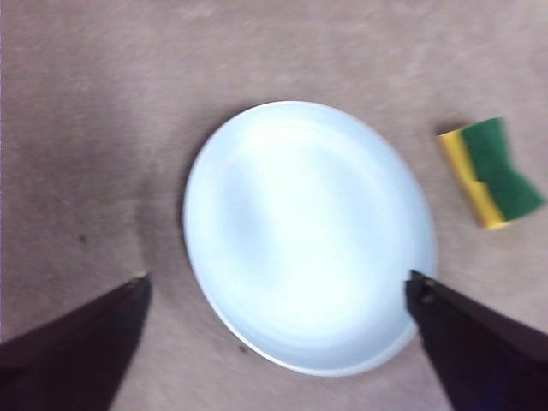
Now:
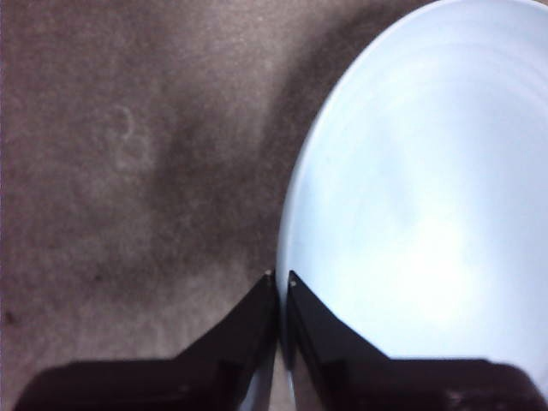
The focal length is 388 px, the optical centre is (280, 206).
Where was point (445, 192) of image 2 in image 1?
[317, 201]
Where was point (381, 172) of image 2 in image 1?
[282, 186]
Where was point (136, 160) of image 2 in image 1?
[156, 171]
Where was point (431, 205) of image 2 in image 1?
[310, 207]
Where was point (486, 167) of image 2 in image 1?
[339, 191]
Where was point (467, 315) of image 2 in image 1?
[332, 268]
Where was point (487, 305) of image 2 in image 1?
[344, 264]
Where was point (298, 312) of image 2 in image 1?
on the gripper
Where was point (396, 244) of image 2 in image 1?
[291, 224]
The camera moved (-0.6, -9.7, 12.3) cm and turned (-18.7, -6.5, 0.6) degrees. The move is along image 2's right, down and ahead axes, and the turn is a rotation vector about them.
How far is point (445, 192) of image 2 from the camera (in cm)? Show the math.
Same point in image 1: (317, 201)
Lens distortion: small
Without the rotation = (317, 201) rotated by (18.7, 6.5, -0.6) degrees = (365, 67)
Disparity in y = 67 − 192 = -125 px
Pixels from centre = 67 − 206 = -139 px
Depth = (focal length × move down − pixels from centre × move ahead) ÷ disparity = (388 × (-9.7) − (-139) × 12.3) ÷ (-125) = (-3763.6 − (-1709.7)) ÷ (-125) = -2053.9 ÷ (-125) = 16.4 cm
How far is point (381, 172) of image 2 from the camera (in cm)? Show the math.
Same point in image 1: (282, 186)
Lens distortion: small
Without the rotation = (282, 186) rotated by (18.7, 6.5, -0.6) degrees = (328, 51)
Disparity in y = 51 − 172 = -121 px
Pixels from centre = 51 − 206 = -155 px
Depth = (focal length × move down − pixels from centre × move ahead) ÷ disparity = (388 × (-9.7) − (-155) × 12.3) ÷ (-121) = (-3763.6 − (-1906.5)) ÷ (-121) = -1857.1 ÷ (-121) = 15.3 cm
